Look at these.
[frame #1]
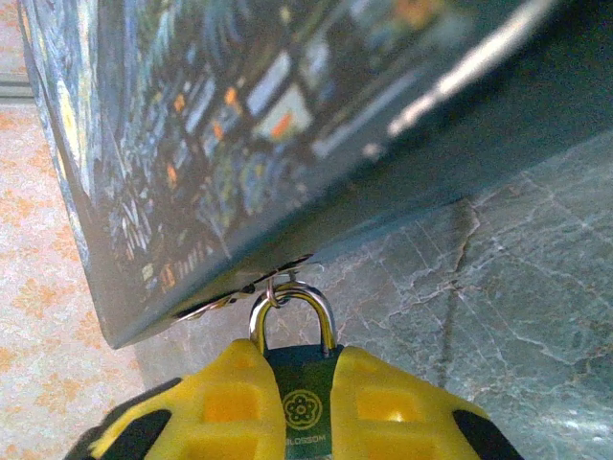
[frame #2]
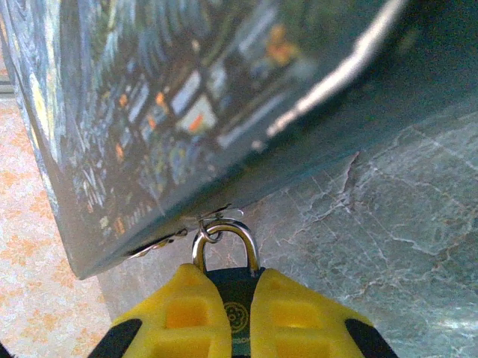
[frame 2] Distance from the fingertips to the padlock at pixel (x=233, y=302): 2.4 cm.
